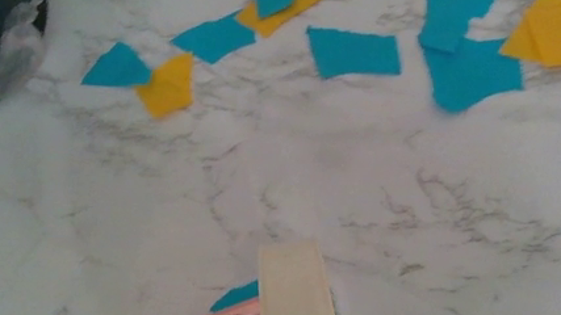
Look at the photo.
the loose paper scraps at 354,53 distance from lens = 15 in
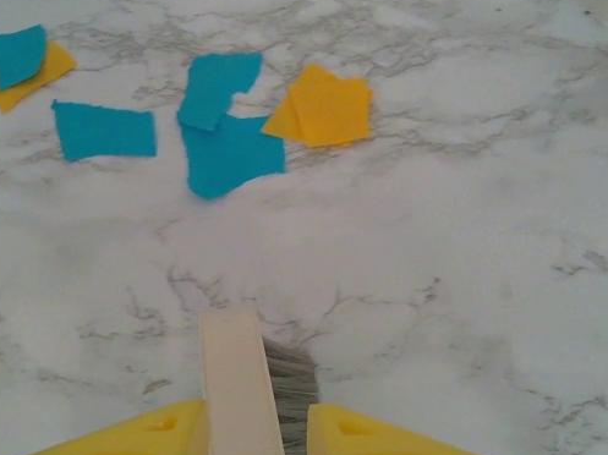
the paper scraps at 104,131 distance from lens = 12 in
